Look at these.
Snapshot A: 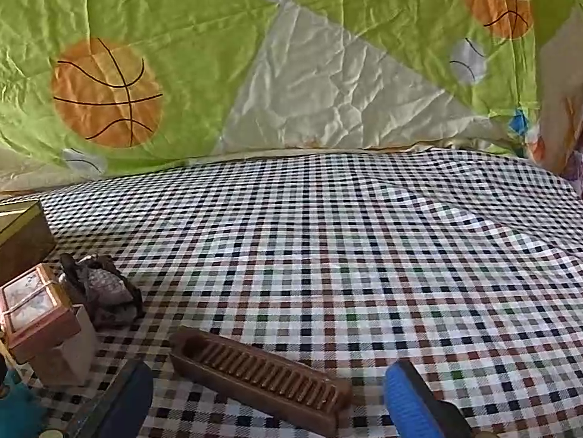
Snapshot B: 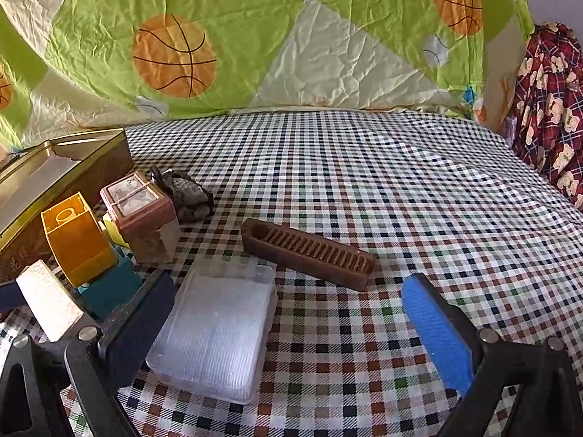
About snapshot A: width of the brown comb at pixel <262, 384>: 1in
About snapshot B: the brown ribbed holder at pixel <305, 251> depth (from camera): 7in
